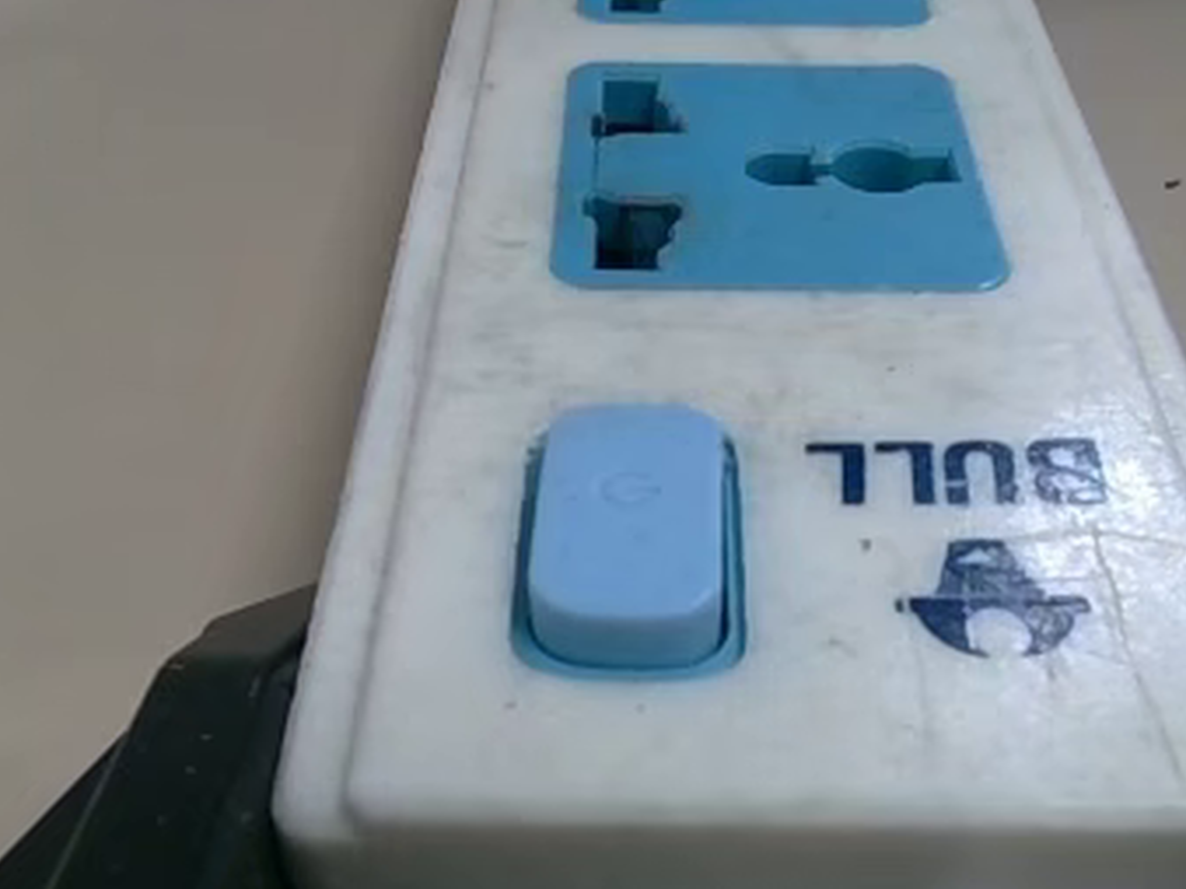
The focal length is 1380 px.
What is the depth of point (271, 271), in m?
0.155
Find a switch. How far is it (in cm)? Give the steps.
Position in the image: (627, 498)
Endpoints: (530, 539), (725, 539)
Span in the image = 725 - 530 = 195 px
Actual span ≈ 1.1 cm
Depth = focal length · actual span / span in the image = 1380 · 1.1 / 195 = 7.8 cm
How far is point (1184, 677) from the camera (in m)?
0.073
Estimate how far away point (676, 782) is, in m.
0.068
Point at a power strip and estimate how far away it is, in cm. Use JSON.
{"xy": [809, 684], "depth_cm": 7.3}
